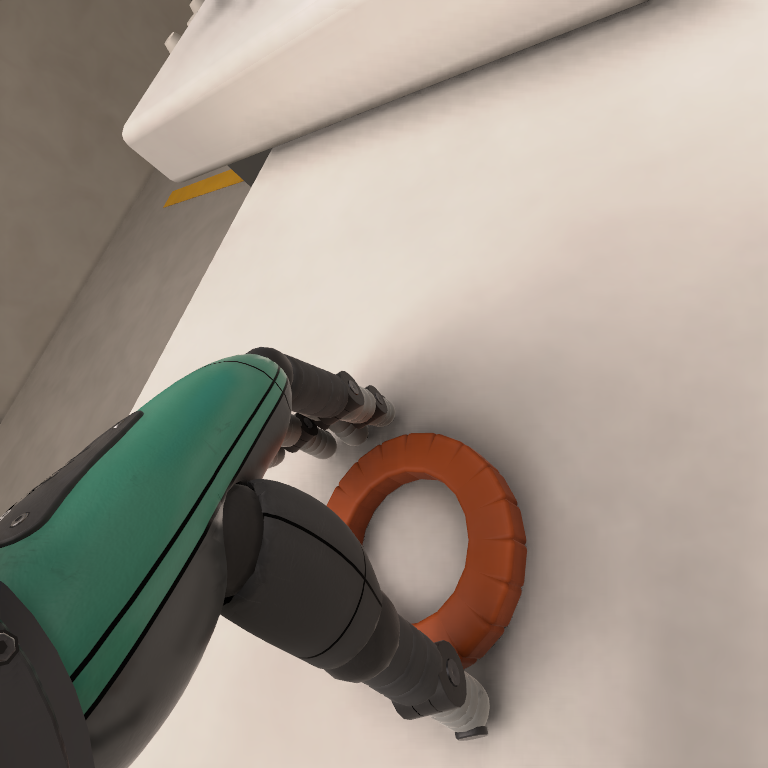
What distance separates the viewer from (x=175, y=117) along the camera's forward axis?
0.478 meters

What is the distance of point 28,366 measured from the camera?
143.93 inches

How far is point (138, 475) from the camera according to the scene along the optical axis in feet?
0.275

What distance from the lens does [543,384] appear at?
0.192 m

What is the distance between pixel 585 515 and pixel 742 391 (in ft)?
0.204

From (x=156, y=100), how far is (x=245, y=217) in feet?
0.604

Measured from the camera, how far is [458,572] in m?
0.179

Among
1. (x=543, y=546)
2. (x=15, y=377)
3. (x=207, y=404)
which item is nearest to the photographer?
(x=207, y=404)

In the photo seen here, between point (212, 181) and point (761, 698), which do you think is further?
point (212, 181)

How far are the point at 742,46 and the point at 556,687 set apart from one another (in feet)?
0.866

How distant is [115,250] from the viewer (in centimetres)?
377.0

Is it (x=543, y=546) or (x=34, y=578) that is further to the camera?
(x=543, y=546)

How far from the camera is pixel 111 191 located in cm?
394.0

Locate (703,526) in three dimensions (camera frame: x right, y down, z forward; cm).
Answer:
(9.4, 4.2, 14.1)

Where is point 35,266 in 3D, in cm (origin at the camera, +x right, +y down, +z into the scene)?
(-263.3, -88.8, 362.2)

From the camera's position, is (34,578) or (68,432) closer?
(34,578)

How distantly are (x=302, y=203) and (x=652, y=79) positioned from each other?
0.252 metres

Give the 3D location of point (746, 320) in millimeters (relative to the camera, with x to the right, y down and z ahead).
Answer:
(120, -21, 158)

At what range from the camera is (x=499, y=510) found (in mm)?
165

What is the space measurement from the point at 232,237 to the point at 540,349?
0.341m

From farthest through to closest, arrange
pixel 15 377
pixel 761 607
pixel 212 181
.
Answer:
pixel 15 377 → pixel 212 181 → pixel 761 607

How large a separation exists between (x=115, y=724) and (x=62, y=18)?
16.627ft

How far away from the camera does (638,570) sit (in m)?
0.146
